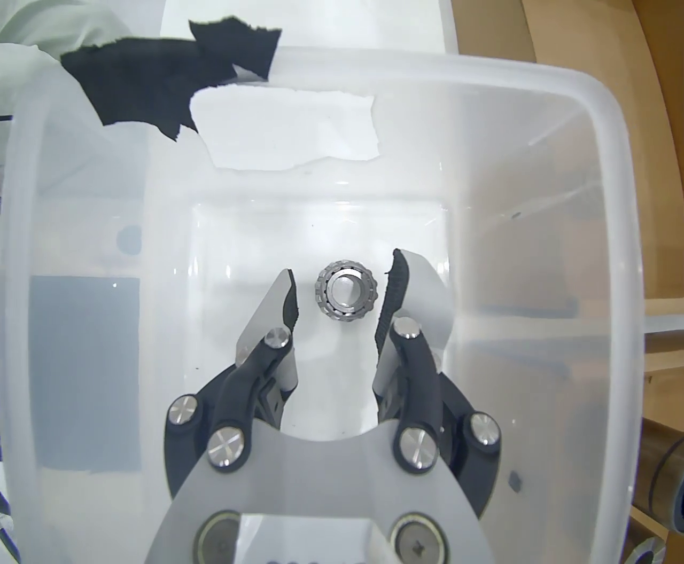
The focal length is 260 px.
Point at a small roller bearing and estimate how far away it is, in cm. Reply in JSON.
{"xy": [346, 297], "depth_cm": 15.8}
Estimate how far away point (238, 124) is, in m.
0.095
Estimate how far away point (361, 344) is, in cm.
16.2
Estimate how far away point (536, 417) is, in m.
0.101
